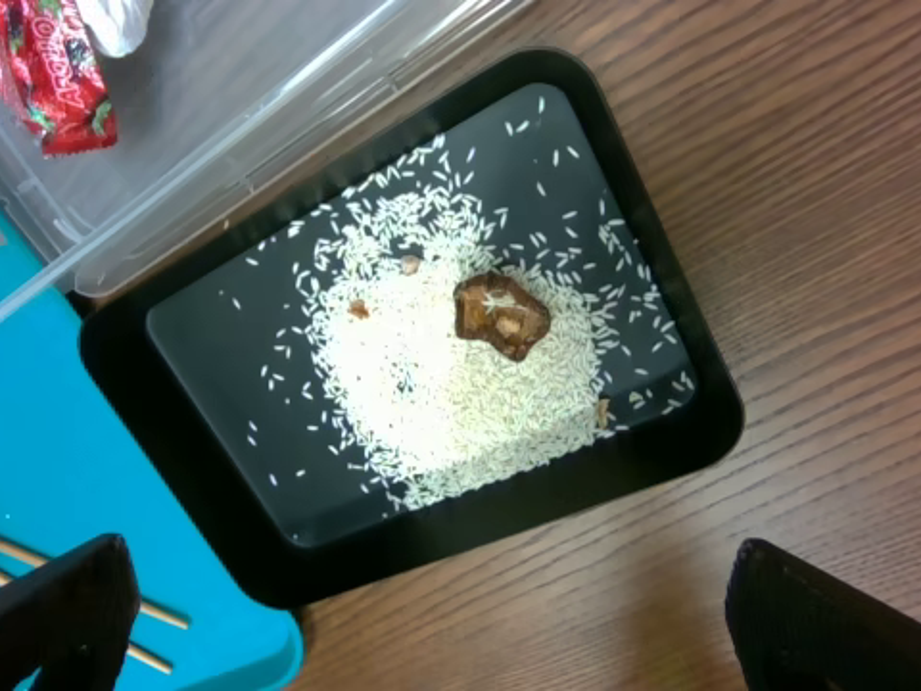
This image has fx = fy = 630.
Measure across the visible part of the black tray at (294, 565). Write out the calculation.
True span ≈ 19.7 cm
Edge pixels: (319, 175), (486, 542)
Span in pixels = √((486 − 319)² + (542 − 175)²) = 403 px
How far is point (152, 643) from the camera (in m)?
0.424
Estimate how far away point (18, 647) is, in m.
0.070
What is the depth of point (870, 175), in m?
0.253
